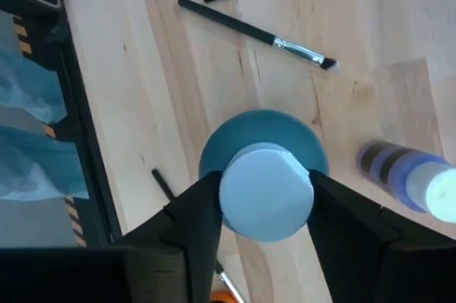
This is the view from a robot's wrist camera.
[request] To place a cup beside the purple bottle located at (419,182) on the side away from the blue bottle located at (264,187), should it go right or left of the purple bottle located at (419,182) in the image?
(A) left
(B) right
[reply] (B)
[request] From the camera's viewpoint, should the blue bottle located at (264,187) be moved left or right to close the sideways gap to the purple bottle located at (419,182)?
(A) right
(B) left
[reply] (A)
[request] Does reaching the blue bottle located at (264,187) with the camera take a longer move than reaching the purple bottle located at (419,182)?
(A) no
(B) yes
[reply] (A)
